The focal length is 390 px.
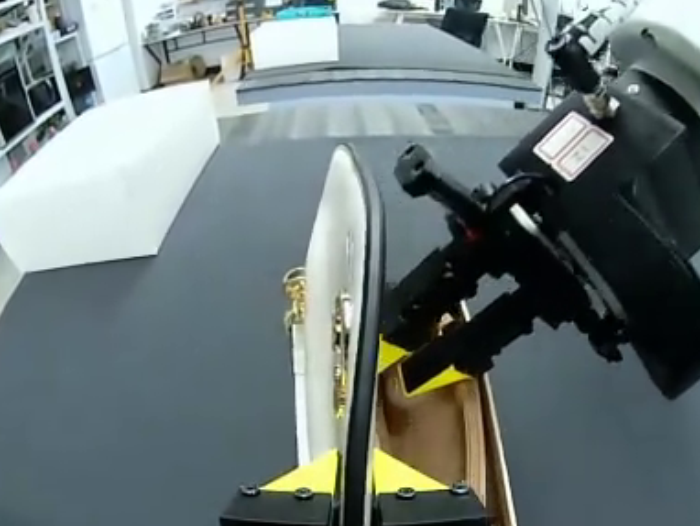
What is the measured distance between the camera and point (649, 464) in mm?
253

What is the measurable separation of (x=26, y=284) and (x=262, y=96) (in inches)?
35.29

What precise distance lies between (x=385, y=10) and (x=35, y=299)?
575.0cm

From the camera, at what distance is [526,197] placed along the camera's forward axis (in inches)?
5.26

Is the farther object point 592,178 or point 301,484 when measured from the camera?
point 592,178

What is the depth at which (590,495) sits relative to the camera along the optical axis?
243mm

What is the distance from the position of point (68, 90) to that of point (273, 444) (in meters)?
4.410

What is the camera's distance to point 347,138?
0.757 m

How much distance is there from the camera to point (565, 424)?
0.299m

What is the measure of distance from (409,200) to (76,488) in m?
0.562

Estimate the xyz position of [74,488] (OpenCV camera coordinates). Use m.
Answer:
(-0.267, 0.202, 0.252)

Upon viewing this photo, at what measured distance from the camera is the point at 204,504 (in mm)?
256

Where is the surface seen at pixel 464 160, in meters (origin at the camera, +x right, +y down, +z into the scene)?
(0.209, -0.194, 0.681)

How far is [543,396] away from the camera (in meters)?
0.323

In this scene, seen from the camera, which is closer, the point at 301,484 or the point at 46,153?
the point at 301,484

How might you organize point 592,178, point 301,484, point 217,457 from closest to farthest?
point 301,484
point 592,178
point 217,457

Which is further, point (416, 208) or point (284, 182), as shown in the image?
point (284, 182)

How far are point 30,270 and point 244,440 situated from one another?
518 millimetres

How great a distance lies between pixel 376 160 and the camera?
2.222 ft

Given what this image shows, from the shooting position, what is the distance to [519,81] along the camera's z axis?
1232mm

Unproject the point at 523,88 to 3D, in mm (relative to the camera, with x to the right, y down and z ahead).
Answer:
(599, -634, 1178)

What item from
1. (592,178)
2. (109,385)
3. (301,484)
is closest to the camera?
(301,484)
